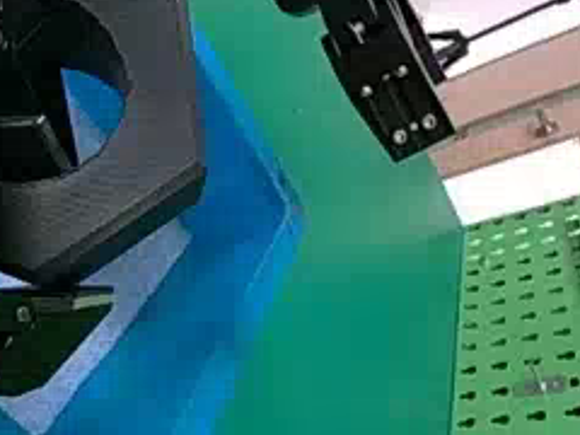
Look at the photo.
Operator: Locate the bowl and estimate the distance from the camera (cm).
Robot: I don't see the bowl anywhere in the frame.
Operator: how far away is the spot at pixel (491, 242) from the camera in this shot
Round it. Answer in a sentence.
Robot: It's roughly 105 centimetres from the lens.
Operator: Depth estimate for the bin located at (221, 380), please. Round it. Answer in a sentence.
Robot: Its depth is about 25 centimetres.
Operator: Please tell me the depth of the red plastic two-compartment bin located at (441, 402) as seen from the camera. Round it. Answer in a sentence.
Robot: No red plastic two-compartment bin in view, so I can't say.
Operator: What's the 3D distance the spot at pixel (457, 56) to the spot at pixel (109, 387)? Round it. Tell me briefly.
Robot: roughly 119 centimetres
